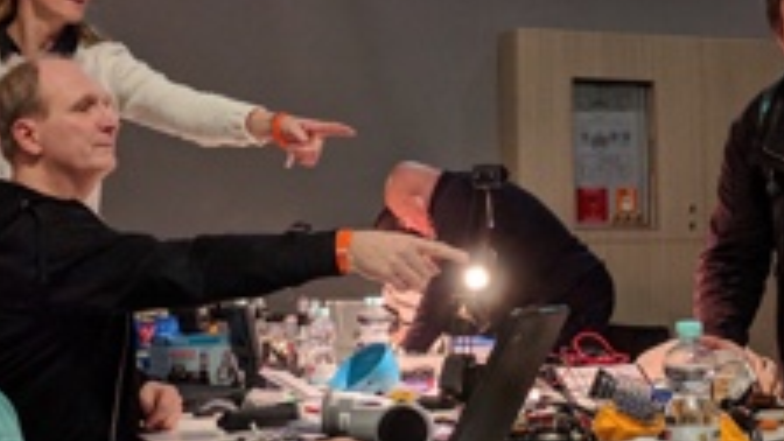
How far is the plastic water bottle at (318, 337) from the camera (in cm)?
326.0
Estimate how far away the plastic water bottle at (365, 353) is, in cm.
244.1
